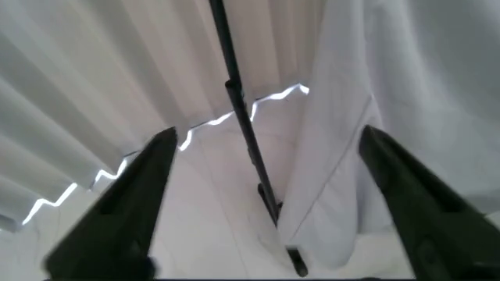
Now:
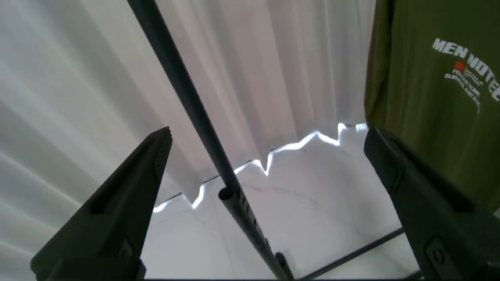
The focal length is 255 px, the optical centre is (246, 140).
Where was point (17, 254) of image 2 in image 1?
[11, 187]
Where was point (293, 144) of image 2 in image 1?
[276, 94]
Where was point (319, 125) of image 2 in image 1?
[301, 77]
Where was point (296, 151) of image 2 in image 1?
[279, 101]
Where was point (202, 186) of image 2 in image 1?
[190, 130]
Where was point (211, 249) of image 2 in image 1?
[199, 184]
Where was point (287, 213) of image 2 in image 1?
[268, 153]
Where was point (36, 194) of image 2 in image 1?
[31, 126]
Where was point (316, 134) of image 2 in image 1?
[298, 86]
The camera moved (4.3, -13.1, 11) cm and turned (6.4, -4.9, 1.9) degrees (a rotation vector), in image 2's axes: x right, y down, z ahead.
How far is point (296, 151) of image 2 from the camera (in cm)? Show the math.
In image 1: (279, 101)
Lens distortion: small
With the camera's turn undone = (279, 101) rotated by (-6.4, 4.9, -1.9) degrees = (300, 128)
Parallax in y = 128 − 151 = -23 px
Pixels from centre = 128 − 140 = -12 px
Depth = (focal length × move down − pixels from centre × move ahead) ÷ parallax = (255 × (-13.1) − (-12) × 11) ÷ (-23) = (-3340.5 − (-132)) ÷ (-23) = -3208.5 ÷ (-23) = 139.5 cm
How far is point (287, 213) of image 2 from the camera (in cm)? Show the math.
In image 1: (268, 153)
Lens distortion: small
With the camera's turn undone = (268, 153) rotated by (-6.4, 4.9, -1.9) degrees = (292, 181)
Parallax in y = 181 − 213 = -32 px
Pixels from centre = 181 − 140 = 41 px
Depth = (focal length × move down − pixels from centre × move ahead) ÷ parallax = (255 × (-13.1) − 41 × 11) ÷ (-32) = (-3340.5 − 451) ÷ (-32) = -3791.5 ÷ (-32) = 118.5 cm
